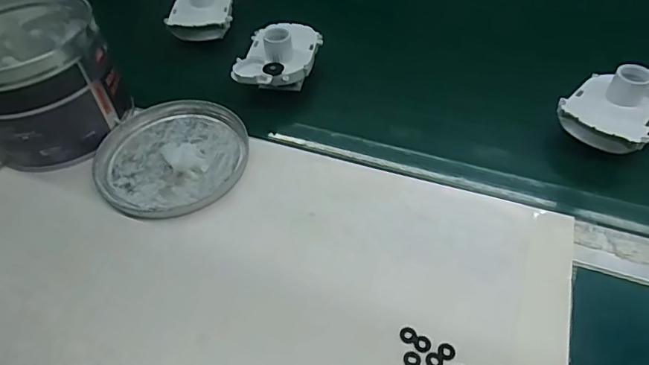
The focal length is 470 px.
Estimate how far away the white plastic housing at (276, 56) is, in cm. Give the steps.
Endpoints: (231, 76), (322, 36)
True span ~ 10.1 cm
Apparent span = sqrt((322 - 231)**2 + (76 - 36)**2) = 99 px
Depth = focal length * true span / apparent span = 470 * 10.1 / 99 = 47.9 cm
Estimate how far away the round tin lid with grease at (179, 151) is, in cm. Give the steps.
Endpoints: (93, 159), (247, 158)
True span ~ 13.8 cm
Apparent span = sqrt((247 - 93)**2 + (159 - 158)**2) = 154 px
Depth = focal length * true span / apparent span = 470 * 13.8 / 154 = 42.1 cm
